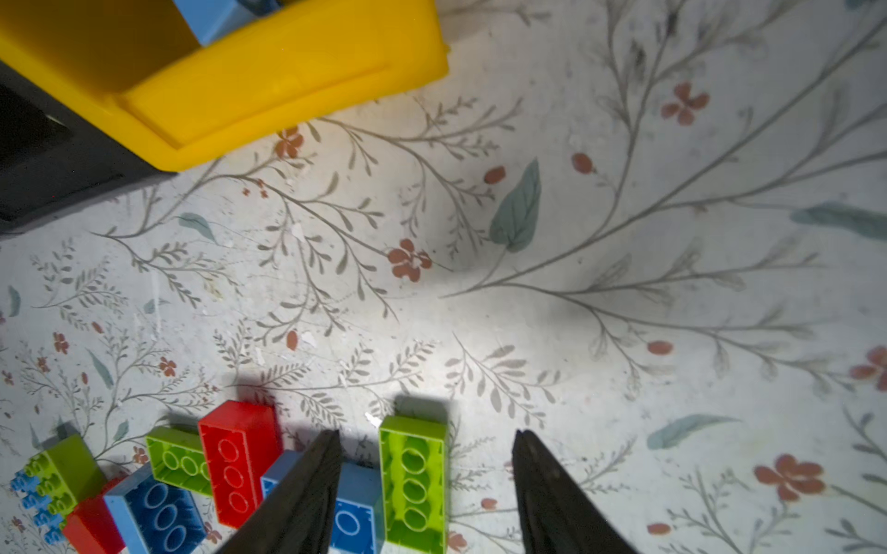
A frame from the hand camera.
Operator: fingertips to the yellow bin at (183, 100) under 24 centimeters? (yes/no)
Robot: Yes.
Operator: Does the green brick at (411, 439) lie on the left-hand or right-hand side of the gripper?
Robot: left
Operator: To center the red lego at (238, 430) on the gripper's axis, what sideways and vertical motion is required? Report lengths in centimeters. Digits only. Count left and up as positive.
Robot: (+9.9, -5.1)
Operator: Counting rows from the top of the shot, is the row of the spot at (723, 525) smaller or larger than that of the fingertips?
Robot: Larger.
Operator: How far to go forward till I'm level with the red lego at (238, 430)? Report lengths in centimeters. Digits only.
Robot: 4.5
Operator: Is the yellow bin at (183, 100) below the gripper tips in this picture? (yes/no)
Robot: No.
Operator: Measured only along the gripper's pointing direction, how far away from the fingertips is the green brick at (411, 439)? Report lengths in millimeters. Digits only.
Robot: 38
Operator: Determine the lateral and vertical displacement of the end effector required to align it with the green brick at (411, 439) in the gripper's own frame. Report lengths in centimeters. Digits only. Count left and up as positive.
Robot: (+1.0, -4.7)
